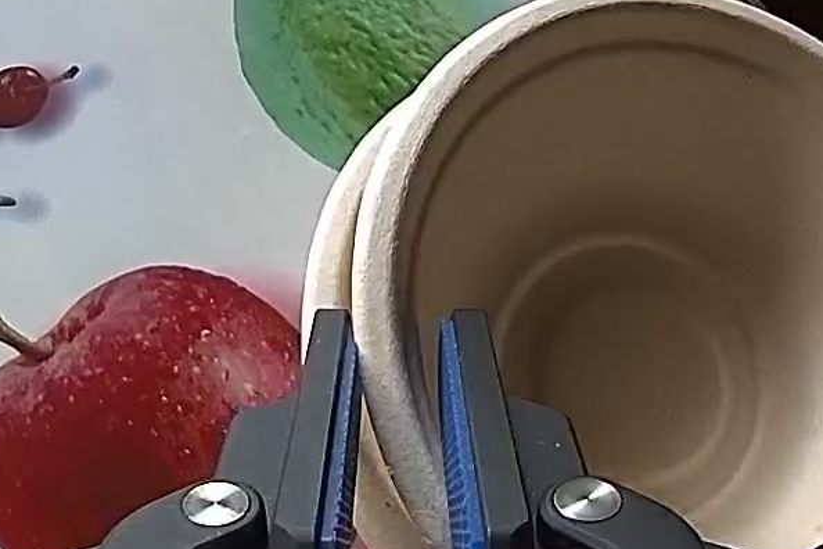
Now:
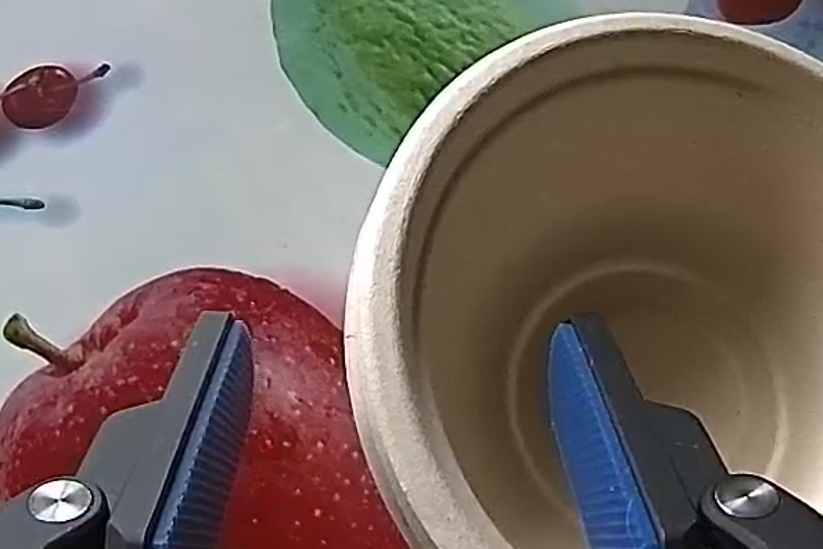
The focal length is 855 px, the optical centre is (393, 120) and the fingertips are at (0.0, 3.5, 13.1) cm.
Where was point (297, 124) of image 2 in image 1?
[257, 129]
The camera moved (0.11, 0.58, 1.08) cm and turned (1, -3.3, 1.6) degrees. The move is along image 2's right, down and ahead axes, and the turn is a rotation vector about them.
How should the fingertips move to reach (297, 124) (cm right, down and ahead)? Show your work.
Match in image 1: (257, 129)
Lens distortion: small
Without the rotation = (257, 129) rotated by (-1, 3.3, -1.6) degrees = (308, 147)
Shift in y = 147 - 124 = 23 px
Pixels from centre = 147 - 120 = 27 px
Depth = (focal length * move down - pixels from centre * move ahead) / shift = (855 * 0.58 - 27 * 1.08) / 23 = (495.9 - 29.16) / 23 = 466.74 / 23 = 20.3 cm
Right of the camera = (x - centre x) * depth / focal length = (297 - 393) * 20.3 / 855 = -2.3 cm
Down from the camera = (y - centre y) * depth / focal length = (124 - 120) * 20.3 / 855 = 0.1 cm
From the fingertips = (right, down, depth) - fingertips = (-2.3, 0.1, 20.3) - (0.0, 3.5, 13.1) = (-2.3, -3.4, 7.2) cm
Between the fingers? no
